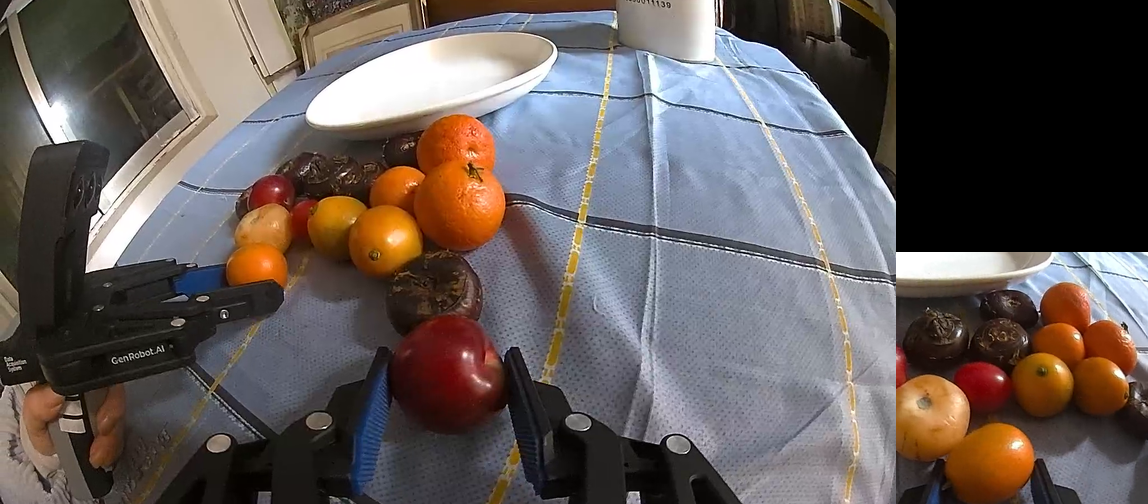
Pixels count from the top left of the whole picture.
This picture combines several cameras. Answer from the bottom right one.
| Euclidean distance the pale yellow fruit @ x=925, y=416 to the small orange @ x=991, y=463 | 3.5 centimeters |
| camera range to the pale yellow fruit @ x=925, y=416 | 10.6 centimeters |
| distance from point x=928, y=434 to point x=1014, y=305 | 12.9 centimeters |
